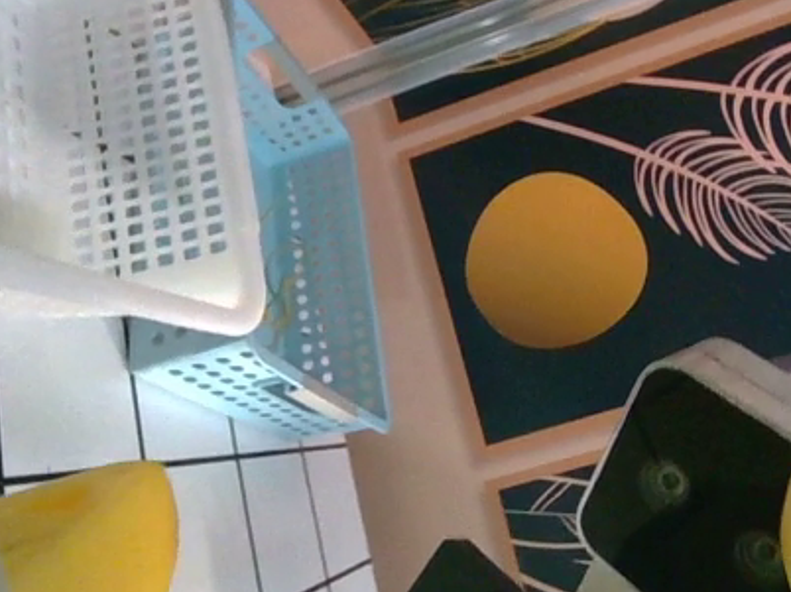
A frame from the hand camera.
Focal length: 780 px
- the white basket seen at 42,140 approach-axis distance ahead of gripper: 32.5 centimeters
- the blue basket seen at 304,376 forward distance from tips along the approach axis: 30.6 centimeters
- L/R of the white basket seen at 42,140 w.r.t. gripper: left
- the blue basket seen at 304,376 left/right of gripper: left
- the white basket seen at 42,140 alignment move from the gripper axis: 23.3 centimeters left and 7.7 centimeters down
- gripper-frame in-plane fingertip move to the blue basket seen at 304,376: 9.9 centimeters left and 21.9 centimeters down
